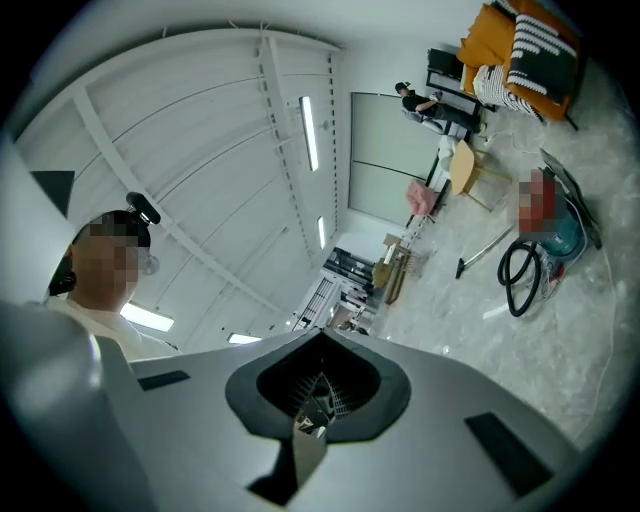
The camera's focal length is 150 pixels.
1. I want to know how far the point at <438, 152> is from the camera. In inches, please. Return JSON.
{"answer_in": 94.6}
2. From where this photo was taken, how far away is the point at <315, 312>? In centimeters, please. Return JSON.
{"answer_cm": 741.5}
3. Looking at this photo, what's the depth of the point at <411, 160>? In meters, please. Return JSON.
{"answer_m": 2.903}
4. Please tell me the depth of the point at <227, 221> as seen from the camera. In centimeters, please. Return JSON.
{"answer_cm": 182.4}
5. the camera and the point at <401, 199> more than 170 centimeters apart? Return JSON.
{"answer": true}
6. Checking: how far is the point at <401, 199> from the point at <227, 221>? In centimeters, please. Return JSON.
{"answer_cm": 427.2}
